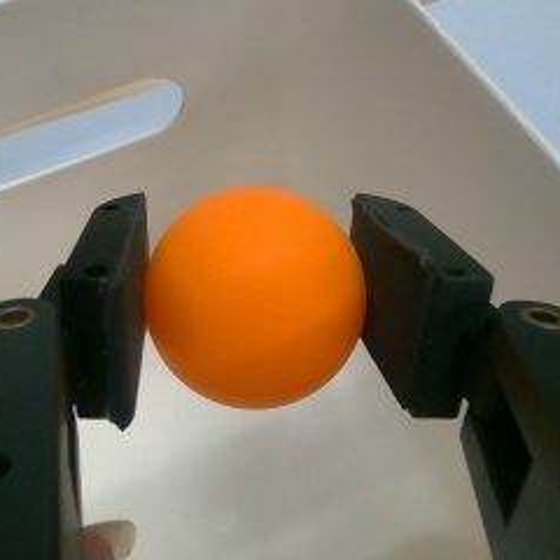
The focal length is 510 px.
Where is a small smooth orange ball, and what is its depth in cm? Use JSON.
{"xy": [253, 276], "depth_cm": 9.6}
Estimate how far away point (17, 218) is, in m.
0.18
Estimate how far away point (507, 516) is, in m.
0.07
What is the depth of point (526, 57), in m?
0.30
